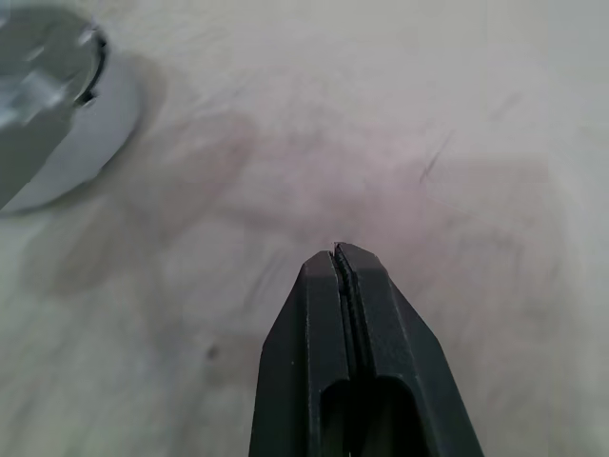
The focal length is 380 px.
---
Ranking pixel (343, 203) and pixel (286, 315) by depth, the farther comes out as pixel (343, 203).
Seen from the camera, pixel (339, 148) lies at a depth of 14.4 centimetres.
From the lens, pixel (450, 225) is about 12.4 centimetres away.
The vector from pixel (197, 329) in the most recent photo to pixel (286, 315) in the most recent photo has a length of 5.8 centimetres.
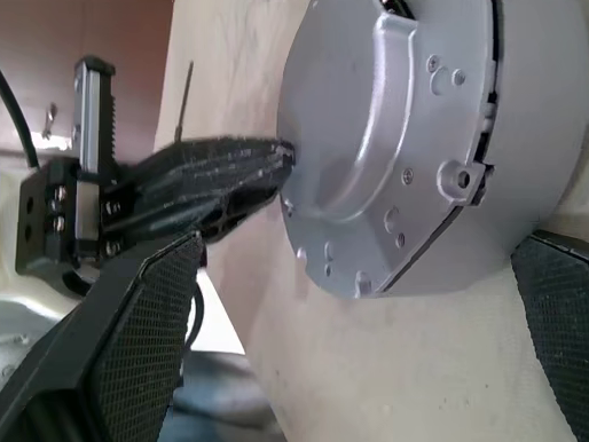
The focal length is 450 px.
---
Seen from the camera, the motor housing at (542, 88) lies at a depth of 7.6 centimetres.
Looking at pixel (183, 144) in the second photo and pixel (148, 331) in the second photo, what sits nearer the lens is pixel (148, 331) in the second photo.
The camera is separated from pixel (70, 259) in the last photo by 14.3 centimetres.
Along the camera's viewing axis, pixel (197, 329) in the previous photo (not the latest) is 11.8 centimetres out.
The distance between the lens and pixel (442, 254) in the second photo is 9.0 centimetres.
